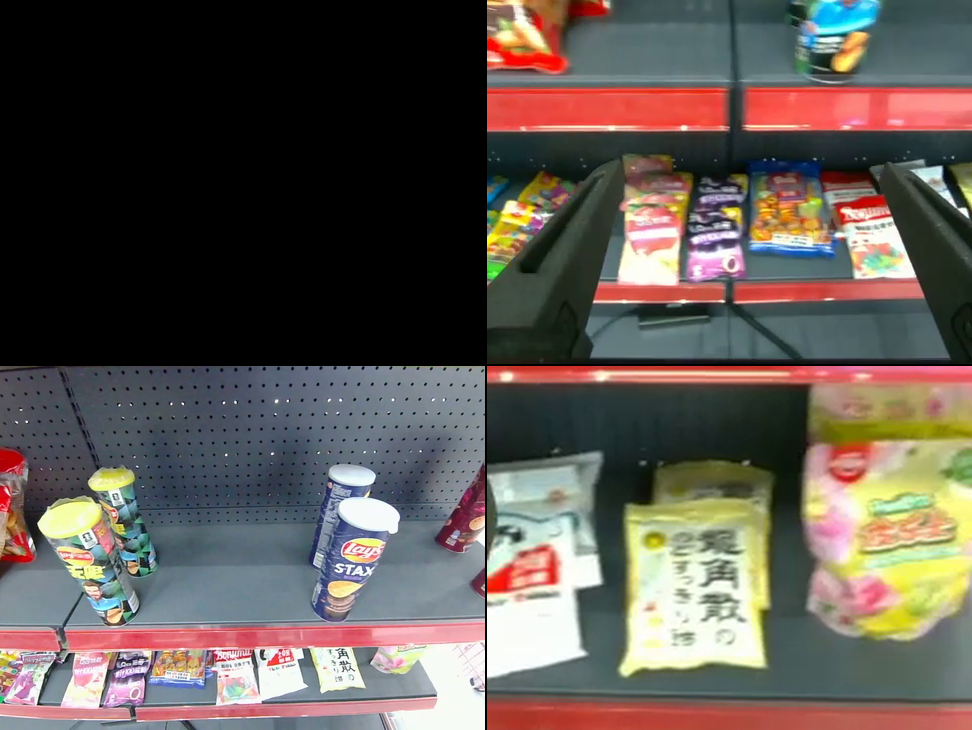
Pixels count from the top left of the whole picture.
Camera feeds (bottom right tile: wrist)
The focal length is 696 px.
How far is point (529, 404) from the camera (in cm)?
74.9
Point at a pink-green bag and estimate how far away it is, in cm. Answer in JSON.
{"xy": [895, 526], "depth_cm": 57.4}
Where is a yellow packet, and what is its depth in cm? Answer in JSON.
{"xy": [696, 577], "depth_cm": 67.5}
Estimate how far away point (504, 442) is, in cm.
78.7
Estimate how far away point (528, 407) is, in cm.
74.9
